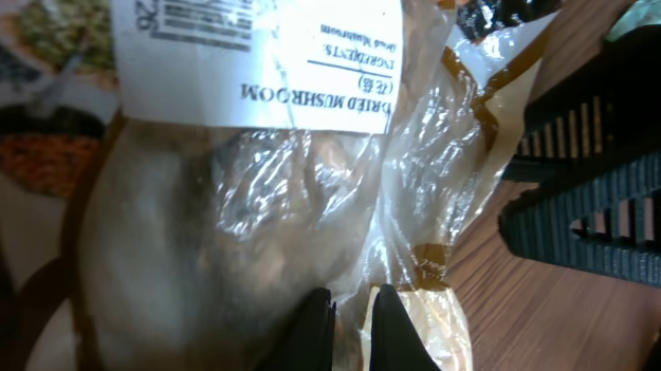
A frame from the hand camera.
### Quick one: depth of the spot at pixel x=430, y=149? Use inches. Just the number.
4.1

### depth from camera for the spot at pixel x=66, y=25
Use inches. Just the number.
2.3

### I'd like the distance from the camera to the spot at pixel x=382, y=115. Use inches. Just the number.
3.3

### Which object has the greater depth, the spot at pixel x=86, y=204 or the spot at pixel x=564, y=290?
spot at pixel x=564, y=290

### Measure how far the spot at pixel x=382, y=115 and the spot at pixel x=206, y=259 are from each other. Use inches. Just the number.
2.1

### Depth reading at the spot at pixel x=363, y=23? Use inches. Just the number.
2.9

